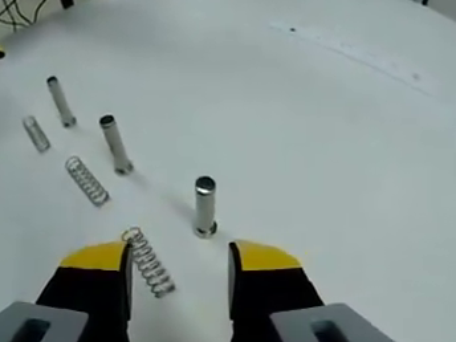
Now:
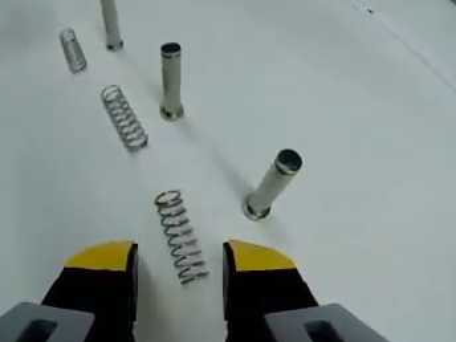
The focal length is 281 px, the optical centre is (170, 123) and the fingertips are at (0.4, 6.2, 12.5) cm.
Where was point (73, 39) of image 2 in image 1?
[34, 123]
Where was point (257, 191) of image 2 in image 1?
[196, 215]
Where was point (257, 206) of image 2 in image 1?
[203, 226]
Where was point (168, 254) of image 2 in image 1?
[140, 276]
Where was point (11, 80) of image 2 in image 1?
out of view
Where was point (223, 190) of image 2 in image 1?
[176, 220]
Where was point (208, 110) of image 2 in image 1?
[152, 161]
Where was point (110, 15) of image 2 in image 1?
[60, 98]
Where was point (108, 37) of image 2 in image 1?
[62, 117]
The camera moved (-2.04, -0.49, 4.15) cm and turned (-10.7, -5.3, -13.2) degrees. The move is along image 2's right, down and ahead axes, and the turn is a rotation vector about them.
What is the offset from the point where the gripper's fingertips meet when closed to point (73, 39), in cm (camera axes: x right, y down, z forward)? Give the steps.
Match in image 1: (34, 123)
Lens distortion: too large to triangulate
Estimated depth ≈ 23.6 cm
Right of the camera ≈ -8.8 cm
Down from the camera ≈ -7.6 cm
Offset = (right, down, depth) - fingertips = (-8.8, -7.6, 23.6) - (0.4, 6.2, 12.5) = (-9.2, -13.8, 11.1) cm
Between the fingers? no
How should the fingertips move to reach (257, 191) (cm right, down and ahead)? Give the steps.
Match in image 1: (196, 215)
Lens distortion: too large to triangulate
Estimated depth ≈ 13.2 cm
Right of the camera ≈ 4.3 cm
Down from the camera ≈ 3.4 cm
Offset = (right, down, depth) - fingertips = (4.3, 3.4, 13.2) - (0.4, 6.2, 12.5) = (3.9, -2.8, 0.7) cm
Between the fingers? no
